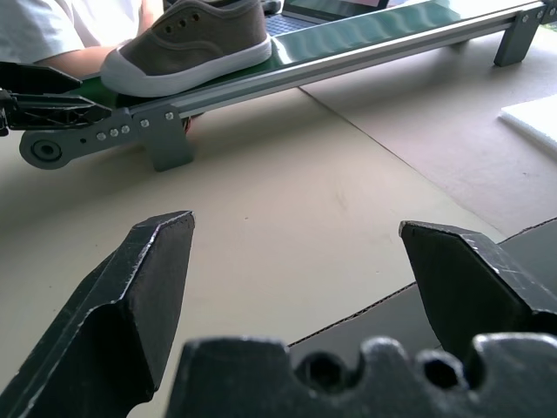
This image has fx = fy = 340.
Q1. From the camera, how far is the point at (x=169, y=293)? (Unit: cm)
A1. 7.7 cm

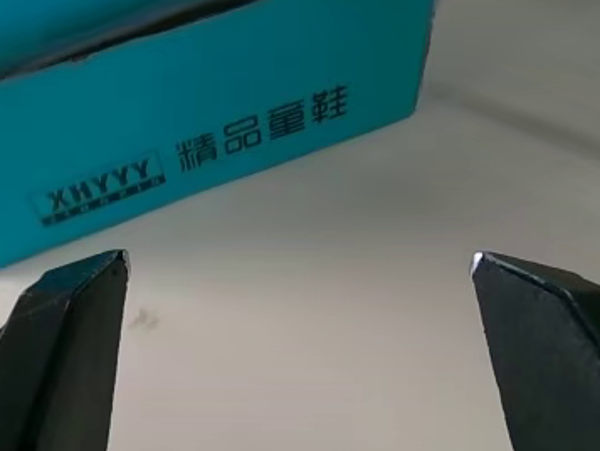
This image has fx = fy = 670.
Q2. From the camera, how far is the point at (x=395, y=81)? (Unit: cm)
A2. 30.2 cm

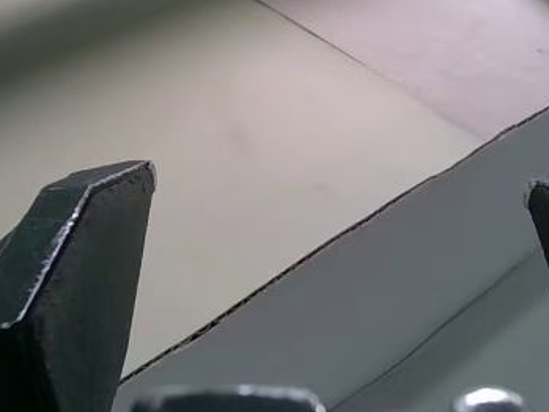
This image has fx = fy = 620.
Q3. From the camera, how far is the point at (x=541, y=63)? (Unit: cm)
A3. 31.9 cm

